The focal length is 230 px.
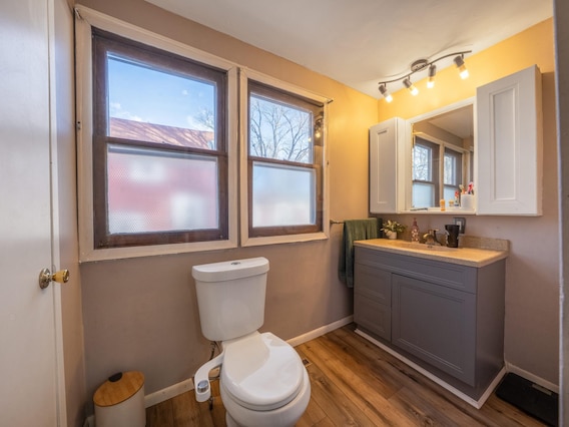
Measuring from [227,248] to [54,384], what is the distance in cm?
95

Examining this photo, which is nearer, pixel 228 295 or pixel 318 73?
pixel 228 295

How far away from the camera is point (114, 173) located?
135 centimetres

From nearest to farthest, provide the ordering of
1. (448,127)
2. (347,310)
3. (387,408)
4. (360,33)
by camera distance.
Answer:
1. (387,408)
2. (360,33)
3. (448,127)
4. (347,310)

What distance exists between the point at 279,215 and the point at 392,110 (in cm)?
166

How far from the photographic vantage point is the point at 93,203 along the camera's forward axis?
1.28m

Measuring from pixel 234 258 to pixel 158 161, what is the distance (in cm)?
80

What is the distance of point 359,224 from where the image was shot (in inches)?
86.2

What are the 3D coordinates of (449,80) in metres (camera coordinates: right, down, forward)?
(1.42, -1.13, 1.85)

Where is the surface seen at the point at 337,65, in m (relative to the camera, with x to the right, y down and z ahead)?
(0.46, -1.27, 1.92)

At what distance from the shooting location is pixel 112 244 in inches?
52.5

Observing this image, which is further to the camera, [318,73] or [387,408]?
[318,73]

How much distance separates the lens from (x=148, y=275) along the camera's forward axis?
140cm

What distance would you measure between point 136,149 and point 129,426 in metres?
1.46

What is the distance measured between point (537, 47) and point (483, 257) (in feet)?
4.72

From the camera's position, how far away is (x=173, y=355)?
4.83 feet

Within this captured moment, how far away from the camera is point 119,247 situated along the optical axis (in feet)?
4.40

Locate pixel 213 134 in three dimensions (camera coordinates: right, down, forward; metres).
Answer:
(-0.49, -0.55, 1.62)

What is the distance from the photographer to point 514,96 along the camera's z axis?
1410 mm

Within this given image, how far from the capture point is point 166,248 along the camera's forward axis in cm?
143

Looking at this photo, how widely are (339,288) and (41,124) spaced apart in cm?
219

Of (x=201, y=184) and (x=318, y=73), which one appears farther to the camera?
(x=318, y=73)

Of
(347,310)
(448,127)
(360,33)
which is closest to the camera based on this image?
(360,33)
